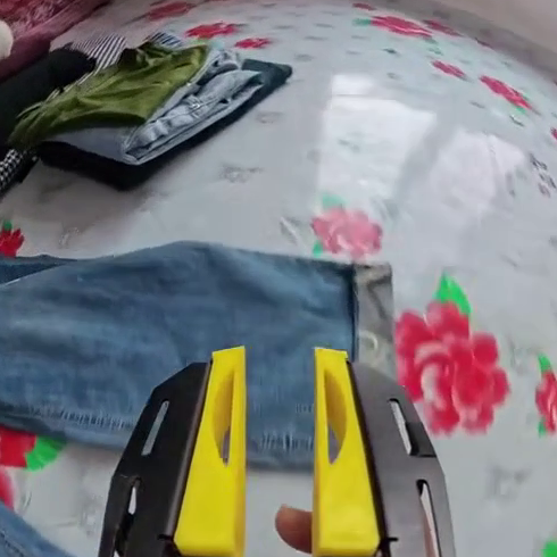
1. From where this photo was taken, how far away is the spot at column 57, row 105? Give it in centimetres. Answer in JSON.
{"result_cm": 34.9}
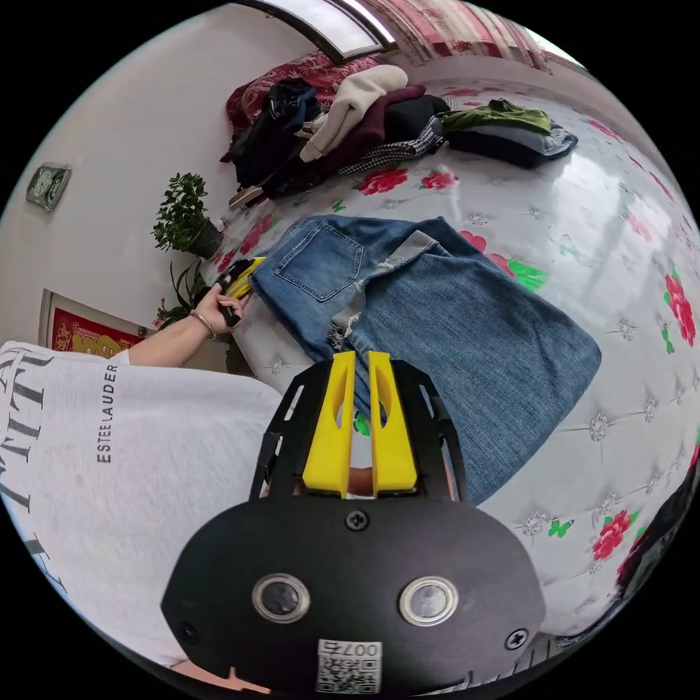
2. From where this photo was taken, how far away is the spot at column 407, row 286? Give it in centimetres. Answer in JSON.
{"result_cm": 29.6}
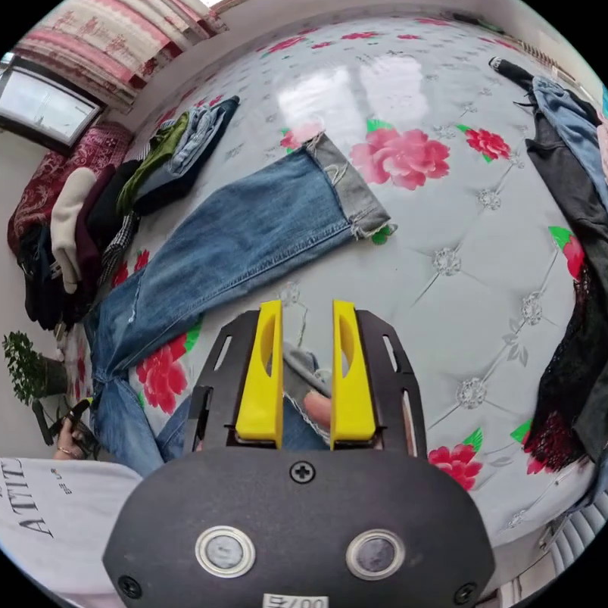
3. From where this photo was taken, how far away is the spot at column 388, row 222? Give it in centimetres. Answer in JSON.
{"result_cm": 23.1}
